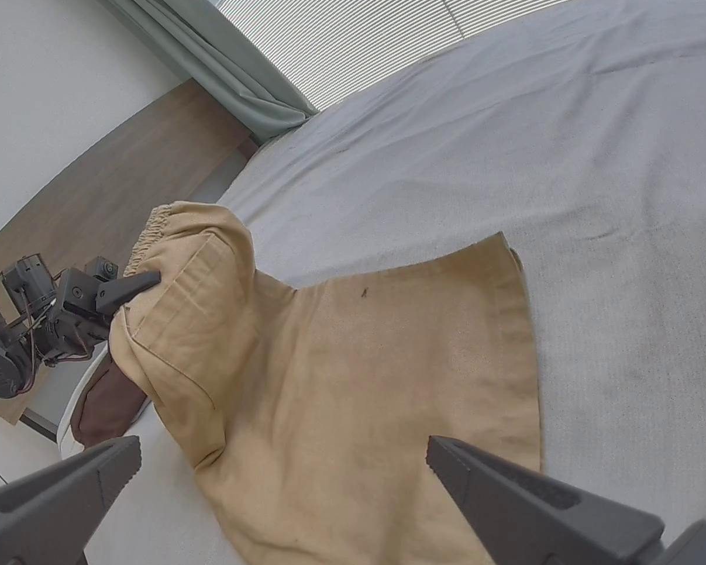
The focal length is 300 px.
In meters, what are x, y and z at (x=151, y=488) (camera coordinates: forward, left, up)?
(0.246, 0.212, -0.234)

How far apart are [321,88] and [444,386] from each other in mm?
1283

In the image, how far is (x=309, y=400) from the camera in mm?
240

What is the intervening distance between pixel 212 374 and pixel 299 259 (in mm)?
213

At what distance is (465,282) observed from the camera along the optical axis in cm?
22.5

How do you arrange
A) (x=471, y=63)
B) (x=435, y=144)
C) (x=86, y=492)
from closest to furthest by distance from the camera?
1. (x=86, y=492)
2. (x=435, y=144)
3. (x=471, y=63)

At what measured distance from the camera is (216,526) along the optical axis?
187 mm

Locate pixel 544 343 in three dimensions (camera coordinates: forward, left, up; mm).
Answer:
(176, -120, -36)

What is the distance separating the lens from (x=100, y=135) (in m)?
0.782

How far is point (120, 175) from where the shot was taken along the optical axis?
2.679ft

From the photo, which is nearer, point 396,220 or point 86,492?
point 86,492

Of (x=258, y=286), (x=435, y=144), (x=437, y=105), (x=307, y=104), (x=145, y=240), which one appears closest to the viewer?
(x=145, y=240)

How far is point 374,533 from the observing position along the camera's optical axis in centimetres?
14.7

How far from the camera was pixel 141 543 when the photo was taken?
0.640ft

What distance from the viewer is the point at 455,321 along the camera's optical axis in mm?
217

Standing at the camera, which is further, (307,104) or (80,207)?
(307,104)

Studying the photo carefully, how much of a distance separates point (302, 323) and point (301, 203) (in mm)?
308

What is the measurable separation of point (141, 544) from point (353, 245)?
40.8cm

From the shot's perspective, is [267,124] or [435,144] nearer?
[435,144]

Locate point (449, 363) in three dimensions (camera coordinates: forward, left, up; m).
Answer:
(0.201, -0.066, -0.053)

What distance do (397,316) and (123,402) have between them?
1.434 feet

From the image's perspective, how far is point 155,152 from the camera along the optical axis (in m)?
0.927

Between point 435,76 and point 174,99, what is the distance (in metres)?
1.032
